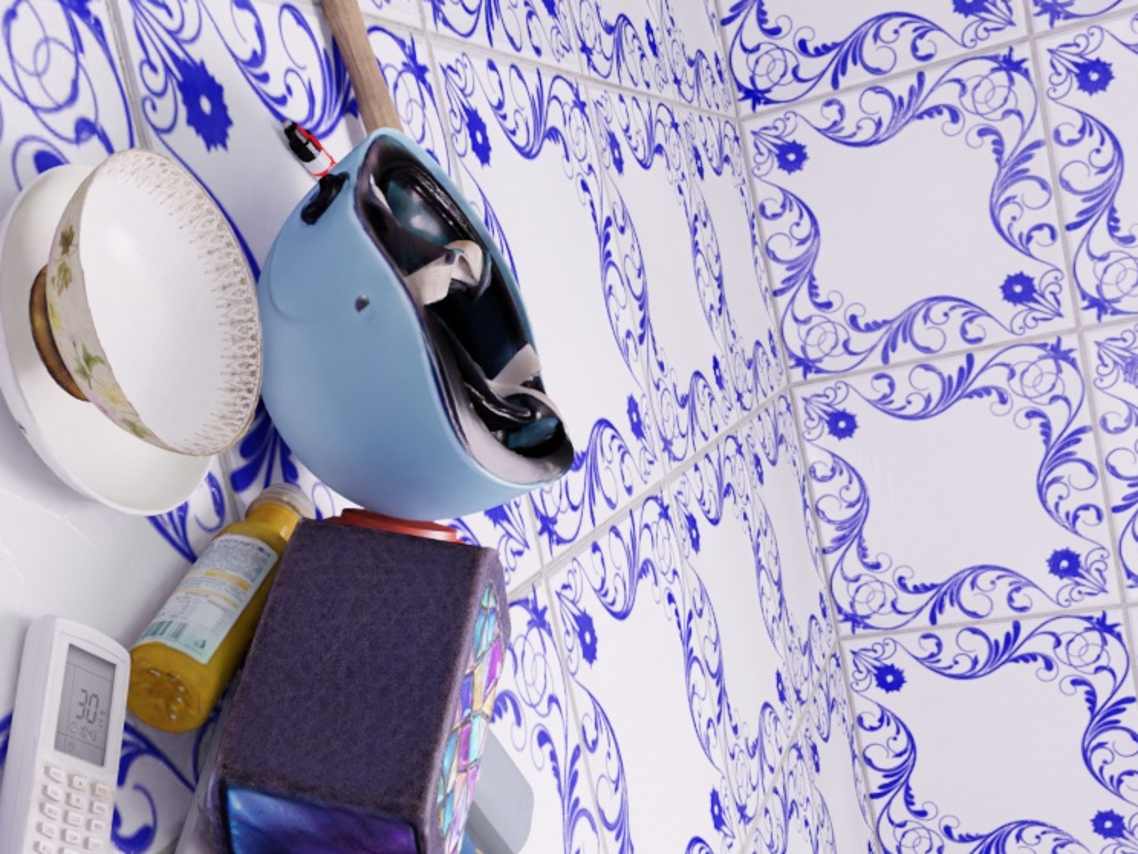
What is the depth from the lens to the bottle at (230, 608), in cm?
79.0
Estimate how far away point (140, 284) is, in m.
0.641
